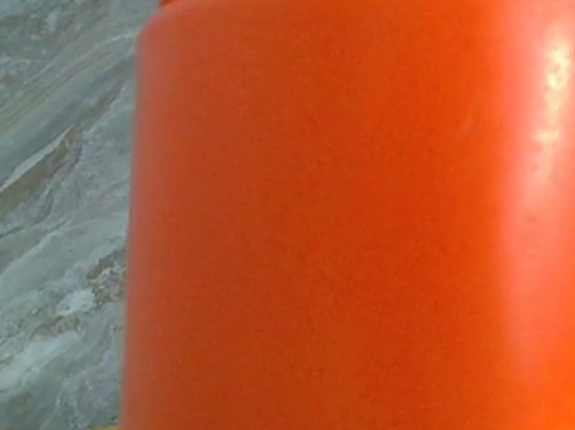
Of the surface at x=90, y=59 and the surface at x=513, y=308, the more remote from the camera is the surface at x=90, y=59.
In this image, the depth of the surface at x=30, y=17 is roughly 479 millimetres.
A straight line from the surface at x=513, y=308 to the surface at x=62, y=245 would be 353 millimetres long.
